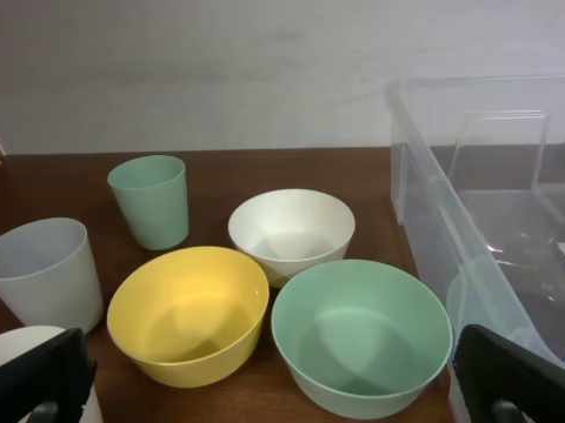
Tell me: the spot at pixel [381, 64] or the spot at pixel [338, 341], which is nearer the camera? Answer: spot at pixel [338, 341]
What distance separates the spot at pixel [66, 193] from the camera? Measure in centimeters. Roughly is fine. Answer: 54
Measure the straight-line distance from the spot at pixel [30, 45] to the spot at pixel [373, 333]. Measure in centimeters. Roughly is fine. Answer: 63
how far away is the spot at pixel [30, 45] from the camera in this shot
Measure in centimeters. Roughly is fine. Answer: 57
